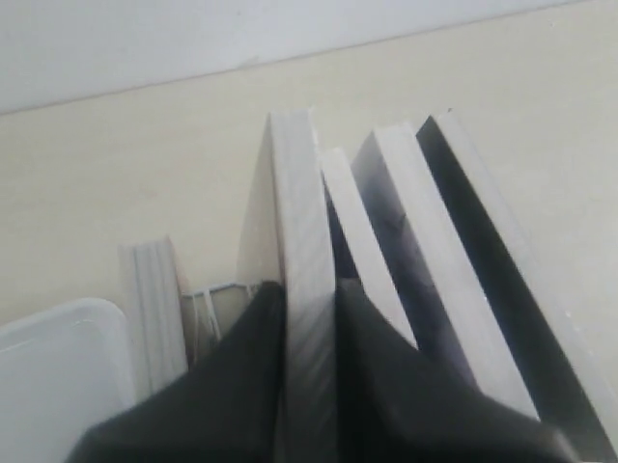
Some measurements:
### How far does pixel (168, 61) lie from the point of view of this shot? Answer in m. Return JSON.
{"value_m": 0.419}

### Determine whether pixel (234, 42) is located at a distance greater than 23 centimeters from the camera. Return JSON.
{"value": true}

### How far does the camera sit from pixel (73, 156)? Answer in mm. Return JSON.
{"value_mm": 398}

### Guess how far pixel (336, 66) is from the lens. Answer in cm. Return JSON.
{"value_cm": 47.7}

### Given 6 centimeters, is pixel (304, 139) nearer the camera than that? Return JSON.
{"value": false}

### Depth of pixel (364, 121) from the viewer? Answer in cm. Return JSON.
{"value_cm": 45.4}

